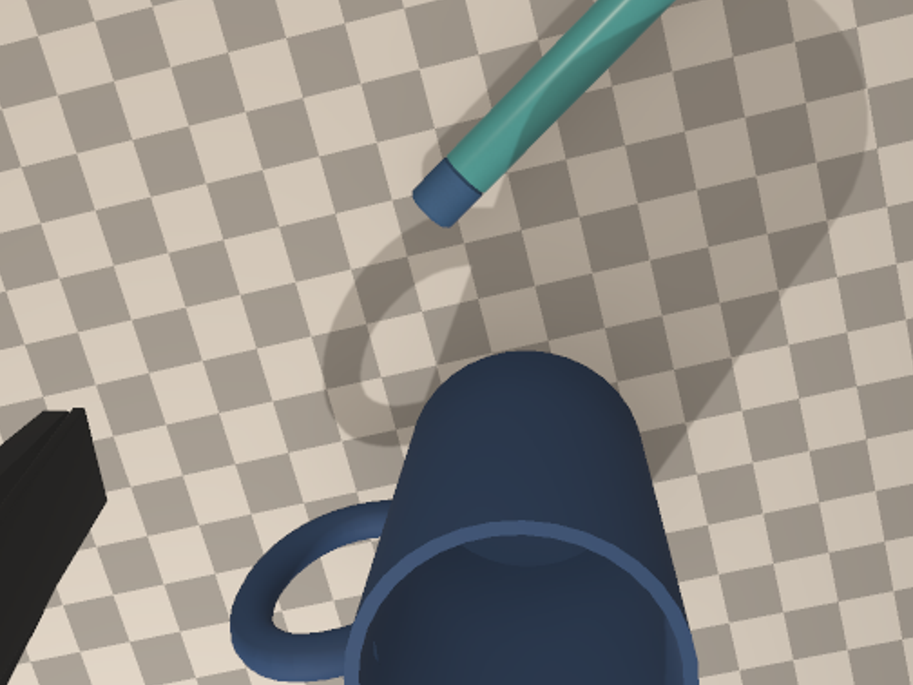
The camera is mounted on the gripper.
* **lateral correction for the marker @ (613, 22):** Right
* **jaw tips to the mug @ (497, 593) forward along the gripper's axis:** 12 cm
* **camera range to the marker @ (613, 22):** 24 cm
* **the mug @ (497, 593) lateral position vs fingertips:** Left: 1 cm
* **distance from camera to the spot at (564, 22):** 26 cm
